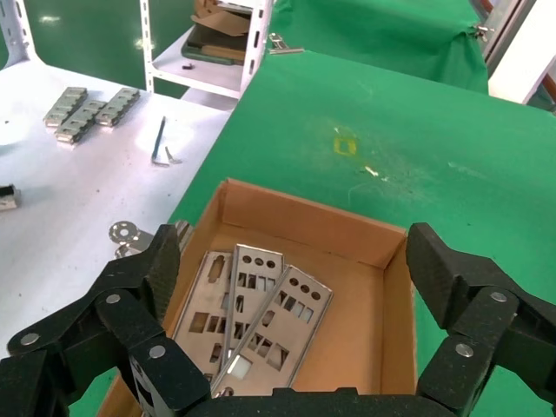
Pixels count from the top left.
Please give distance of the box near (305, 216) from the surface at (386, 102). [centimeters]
36 centimeters
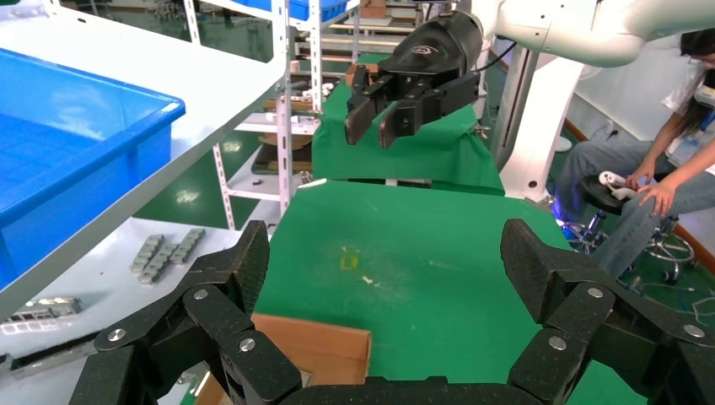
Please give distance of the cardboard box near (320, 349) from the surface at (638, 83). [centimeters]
327 centimeters
